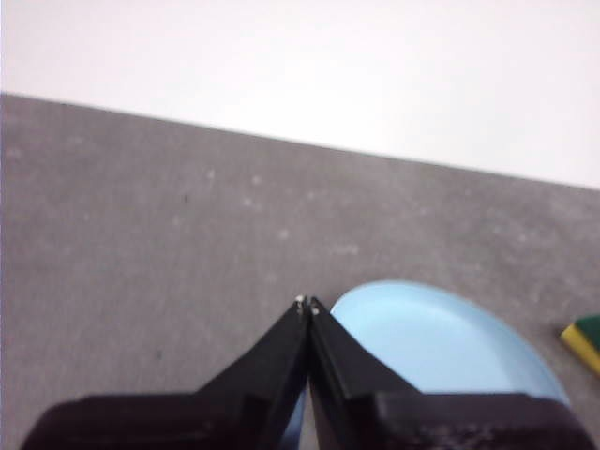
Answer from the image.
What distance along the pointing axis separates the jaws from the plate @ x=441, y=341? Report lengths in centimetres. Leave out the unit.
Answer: 21.8
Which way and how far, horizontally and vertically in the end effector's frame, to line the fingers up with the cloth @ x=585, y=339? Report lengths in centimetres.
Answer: right 27.9 and down 18.5
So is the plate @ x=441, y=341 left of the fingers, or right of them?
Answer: right
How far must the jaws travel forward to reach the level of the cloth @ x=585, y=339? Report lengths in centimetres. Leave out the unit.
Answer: 24.6
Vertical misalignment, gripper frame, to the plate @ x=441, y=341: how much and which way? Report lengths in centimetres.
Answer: down 16.7
